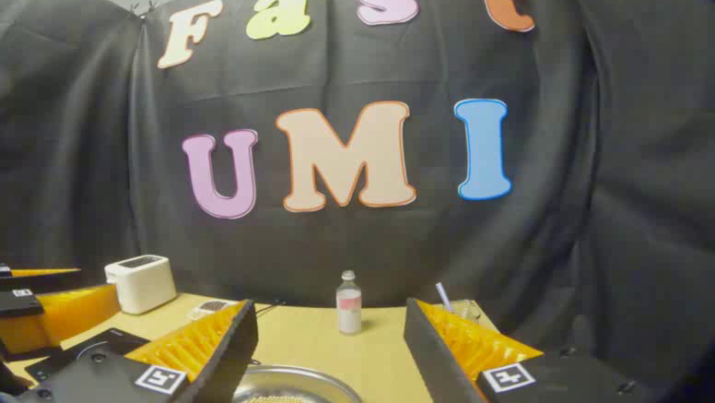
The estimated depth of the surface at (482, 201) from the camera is 79.9 centimeters.
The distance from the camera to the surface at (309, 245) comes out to 86.8 centimeters.
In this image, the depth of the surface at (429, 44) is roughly 74.5 centimeters.
